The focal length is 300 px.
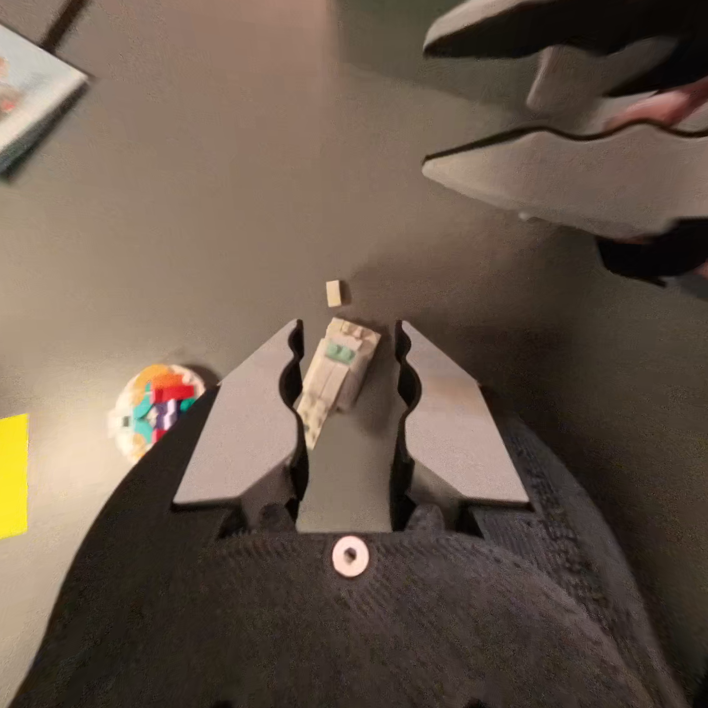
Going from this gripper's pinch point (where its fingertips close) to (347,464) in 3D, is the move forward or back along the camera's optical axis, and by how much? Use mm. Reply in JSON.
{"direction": "forward", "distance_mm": 22}

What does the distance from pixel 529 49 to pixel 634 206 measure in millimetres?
51

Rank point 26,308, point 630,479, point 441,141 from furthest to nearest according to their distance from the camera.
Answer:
1. point 26,308
2. point 441,141
3. point 630,479

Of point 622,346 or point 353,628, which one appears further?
point 622,346

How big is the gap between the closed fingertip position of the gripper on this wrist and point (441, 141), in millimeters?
149

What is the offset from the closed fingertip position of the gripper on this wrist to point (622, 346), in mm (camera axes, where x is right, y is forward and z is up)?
(148, 12, -11)

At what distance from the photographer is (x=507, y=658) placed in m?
0.040

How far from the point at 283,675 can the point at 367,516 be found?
5.51 inches

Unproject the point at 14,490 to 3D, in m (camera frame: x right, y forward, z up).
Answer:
(-0.230, 0.201, -0.093)

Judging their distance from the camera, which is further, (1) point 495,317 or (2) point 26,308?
(2) point 26,308

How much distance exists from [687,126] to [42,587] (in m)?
0.390

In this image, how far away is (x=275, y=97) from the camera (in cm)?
22.6

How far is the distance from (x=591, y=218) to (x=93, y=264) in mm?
299

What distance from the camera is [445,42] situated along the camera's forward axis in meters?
0.079

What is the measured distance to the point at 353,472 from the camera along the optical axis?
0.568ft

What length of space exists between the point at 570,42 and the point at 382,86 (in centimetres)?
17.8

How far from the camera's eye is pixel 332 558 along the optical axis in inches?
1.96

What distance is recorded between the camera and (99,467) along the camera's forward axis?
19.6 cm

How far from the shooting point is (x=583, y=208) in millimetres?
80

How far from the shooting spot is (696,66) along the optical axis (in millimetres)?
92

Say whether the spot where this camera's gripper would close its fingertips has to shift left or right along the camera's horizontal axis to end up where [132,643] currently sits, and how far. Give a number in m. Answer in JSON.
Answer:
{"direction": "left", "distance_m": 0.031}

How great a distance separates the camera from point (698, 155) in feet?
0.236

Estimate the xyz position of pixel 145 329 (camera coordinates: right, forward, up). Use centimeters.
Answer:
(-14.6, 20.8, 1.7)

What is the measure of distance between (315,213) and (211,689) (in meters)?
0.218

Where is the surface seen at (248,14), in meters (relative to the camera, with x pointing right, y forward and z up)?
(-0.087, 0.244, 0.279)

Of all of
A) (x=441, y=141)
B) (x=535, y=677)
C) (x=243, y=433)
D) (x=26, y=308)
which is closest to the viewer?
(x=535, y=677)

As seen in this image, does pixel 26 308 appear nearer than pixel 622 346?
No
